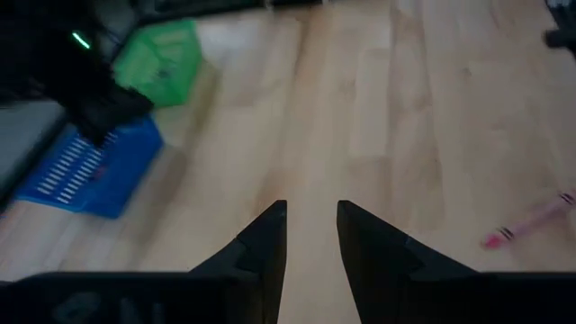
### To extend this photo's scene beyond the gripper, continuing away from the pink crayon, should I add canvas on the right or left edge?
Left.

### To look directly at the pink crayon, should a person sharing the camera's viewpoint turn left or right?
Right.

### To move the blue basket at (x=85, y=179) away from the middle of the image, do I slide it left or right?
Left.

